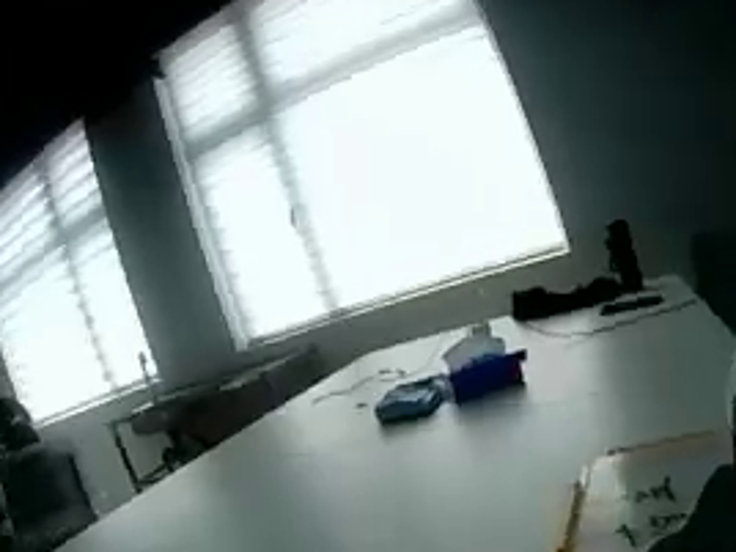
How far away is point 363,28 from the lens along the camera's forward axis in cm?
266.5

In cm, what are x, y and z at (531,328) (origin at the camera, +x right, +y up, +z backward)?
(45.7, -13.8, -159.0)

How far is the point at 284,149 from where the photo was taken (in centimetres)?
294.3

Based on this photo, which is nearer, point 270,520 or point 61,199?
point 270,520

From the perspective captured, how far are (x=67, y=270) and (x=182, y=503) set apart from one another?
11.241 ft

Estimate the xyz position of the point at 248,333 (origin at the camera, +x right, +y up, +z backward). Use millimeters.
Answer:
(-669, -311, -3211)

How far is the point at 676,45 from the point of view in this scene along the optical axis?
201.1 centimetres

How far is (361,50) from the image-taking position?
2.685 meters

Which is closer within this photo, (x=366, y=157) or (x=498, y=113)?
(x=498, y=113)

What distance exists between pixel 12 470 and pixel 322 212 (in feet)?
6.222

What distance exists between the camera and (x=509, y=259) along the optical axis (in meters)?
2.530

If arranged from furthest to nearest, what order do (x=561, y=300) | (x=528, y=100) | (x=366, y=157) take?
(x=366, y=157), (x=528, y=100), (x=561, y=300)

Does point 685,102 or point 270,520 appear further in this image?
point 685,102

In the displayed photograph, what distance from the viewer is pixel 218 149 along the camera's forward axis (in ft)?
10.253

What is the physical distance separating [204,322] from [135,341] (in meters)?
0.697

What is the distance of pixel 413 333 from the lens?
2.731 metres

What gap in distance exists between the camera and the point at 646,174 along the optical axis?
215.9cm

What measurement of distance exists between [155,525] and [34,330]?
13.099ft

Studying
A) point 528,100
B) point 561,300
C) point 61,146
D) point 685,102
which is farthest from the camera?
point 61,146

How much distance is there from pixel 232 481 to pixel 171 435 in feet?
7.438

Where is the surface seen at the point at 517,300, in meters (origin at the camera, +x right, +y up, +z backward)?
(0.468, -0.070, -1.796)

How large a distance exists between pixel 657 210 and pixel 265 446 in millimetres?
1813

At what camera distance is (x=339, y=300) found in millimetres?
2939
